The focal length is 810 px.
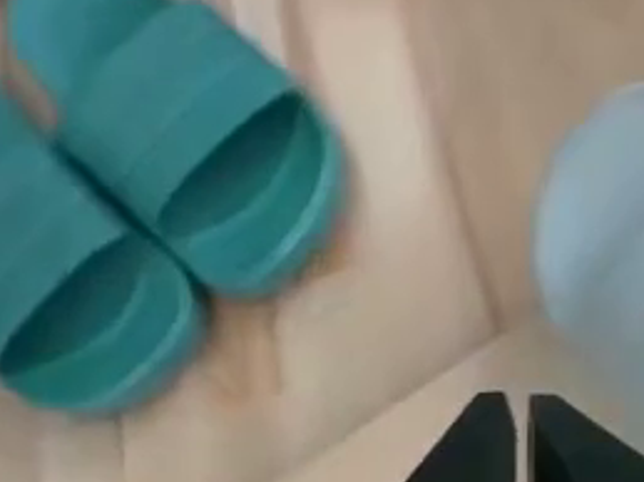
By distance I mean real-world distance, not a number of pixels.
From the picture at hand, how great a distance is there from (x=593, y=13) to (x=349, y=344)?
0.198m

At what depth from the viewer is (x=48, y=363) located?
0.409m

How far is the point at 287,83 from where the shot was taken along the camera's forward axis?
15.61 inches

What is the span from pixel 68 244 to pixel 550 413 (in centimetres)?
33.3

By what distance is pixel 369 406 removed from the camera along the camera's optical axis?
35.4 centimetres

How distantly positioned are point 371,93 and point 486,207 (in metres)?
0.094

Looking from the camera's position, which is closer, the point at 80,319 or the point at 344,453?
the point at 344,453

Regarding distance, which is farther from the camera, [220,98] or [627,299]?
[220,98]

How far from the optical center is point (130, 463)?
0.394 meters

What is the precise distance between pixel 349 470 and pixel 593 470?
246 millimetres

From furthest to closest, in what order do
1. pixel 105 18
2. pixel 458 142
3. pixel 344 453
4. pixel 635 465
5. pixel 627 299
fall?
1. pixel 105 18
2. pixel 458 142
3. pixel 344 453
4. pixel 627 299
5. pixel 635 465

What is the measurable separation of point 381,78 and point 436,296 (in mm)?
127

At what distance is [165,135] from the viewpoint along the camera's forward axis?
39.2 cm

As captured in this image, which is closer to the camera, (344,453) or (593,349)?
(593,349)

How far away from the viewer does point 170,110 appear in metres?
0.395

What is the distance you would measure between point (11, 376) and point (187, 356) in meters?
0.084

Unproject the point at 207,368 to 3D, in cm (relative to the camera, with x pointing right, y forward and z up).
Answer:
(-5.2, 39.6, -6.1)

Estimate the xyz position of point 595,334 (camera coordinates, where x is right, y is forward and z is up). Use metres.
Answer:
(0.086, 0.244, -0.029)

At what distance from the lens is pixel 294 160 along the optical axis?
40.2cm

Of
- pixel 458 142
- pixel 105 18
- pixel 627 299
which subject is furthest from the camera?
pixel 105 18

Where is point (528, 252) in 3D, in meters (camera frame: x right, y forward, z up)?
(0.091, 0.349, -0.005)

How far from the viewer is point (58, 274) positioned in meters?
0.393

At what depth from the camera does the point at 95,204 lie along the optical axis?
1.329ft
